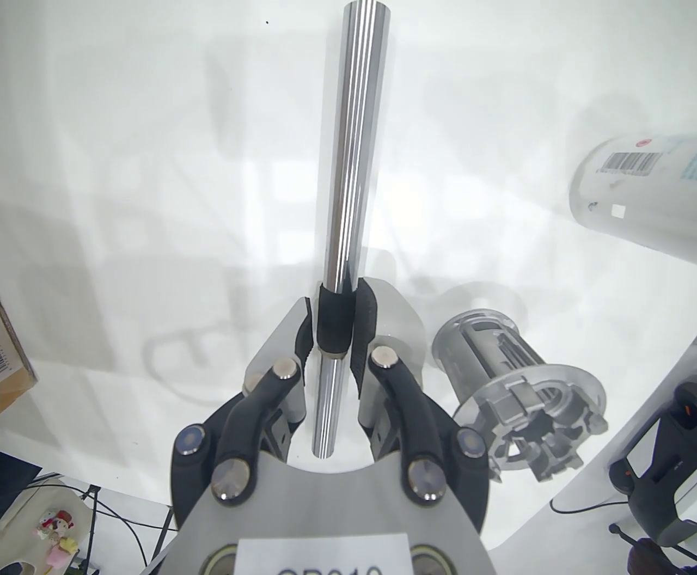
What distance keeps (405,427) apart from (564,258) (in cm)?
11.8

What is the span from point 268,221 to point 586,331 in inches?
7.08

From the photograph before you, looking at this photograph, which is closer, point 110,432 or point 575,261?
point 575,261

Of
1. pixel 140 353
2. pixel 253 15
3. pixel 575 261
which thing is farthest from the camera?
pixel 140 353

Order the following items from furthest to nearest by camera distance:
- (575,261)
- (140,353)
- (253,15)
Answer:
1. (140,353)
2. (575,261)
3. (253,15)

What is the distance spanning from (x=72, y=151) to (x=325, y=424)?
0.194 m

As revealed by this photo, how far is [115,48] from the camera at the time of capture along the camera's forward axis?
0.096 m

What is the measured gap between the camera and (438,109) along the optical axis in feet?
0.325

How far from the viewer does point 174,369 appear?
0.175m

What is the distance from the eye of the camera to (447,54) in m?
0.091

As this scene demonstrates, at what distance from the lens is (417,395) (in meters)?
0.075

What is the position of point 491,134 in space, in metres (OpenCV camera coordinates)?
(0.062, -0.063, 0.101)

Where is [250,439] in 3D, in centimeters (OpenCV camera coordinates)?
(-2.1, 3.7, 6.4)

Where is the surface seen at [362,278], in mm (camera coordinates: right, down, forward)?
(11, -4, 125)

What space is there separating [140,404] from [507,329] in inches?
9.80

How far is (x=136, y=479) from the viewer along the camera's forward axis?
0.797 feet

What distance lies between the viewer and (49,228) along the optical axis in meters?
0.135

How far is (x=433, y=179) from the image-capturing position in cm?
11.1

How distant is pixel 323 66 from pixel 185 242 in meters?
0.103

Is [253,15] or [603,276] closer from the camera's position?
[253,15]

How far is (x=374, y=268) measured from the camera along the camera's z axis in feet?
0.430

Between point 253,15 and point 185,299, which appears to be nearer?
point 253,15

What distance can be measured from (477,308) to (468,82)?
0.102 m
